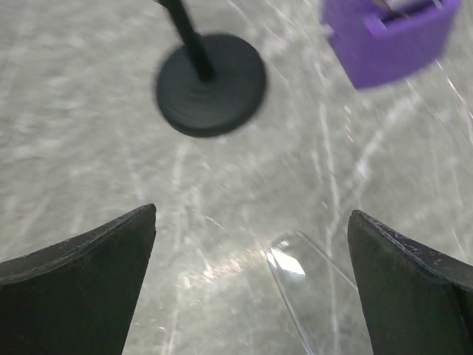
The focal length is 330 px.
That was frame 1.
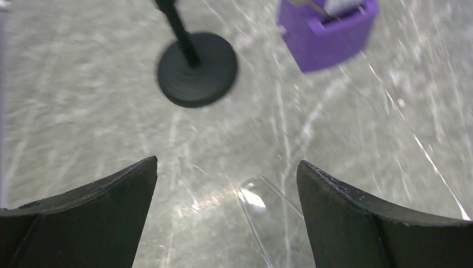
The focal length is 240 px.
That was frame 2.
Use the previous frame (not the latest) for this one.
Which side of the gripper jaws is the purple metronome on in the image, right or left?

Right.

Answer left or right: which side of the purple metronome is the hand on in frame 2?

Left.

